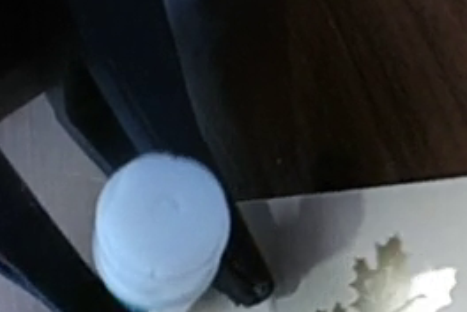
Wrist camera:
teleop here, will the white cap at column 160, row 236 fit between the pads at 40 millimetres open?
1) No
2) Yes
2
